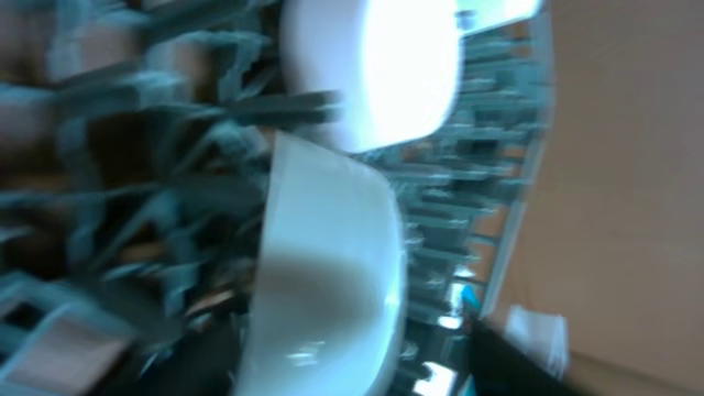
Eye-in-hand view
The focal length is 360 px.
Depth to the surface at (438,281), please. Measure in cm.
35.7 centimeters
Would you say the surface at (639,199) sits under 30 centimeters away from the camera? (yes/no)
No
How far is the surface at (359,122) from where the picture was taken? Measure in cm.
19.2 centimeters
What depth would a depth sensor at the camera report for the surface at (342,102)? Measure in cm.
18.4 centimeters
I'd like the distance from the camera to the surface at (264,118). Measure in cm.
18.1 centimeters
Find the distance between the surface at (348,57) and the camera. Measure in cm.
17.4 centimeters
The surface at (342,102) is how far from the surface at (264,118)? Measure in cm.
4.0 centimeters
What's the range from the camera to the surface at (435,23)? Measure in cm.
20.6 centimeters
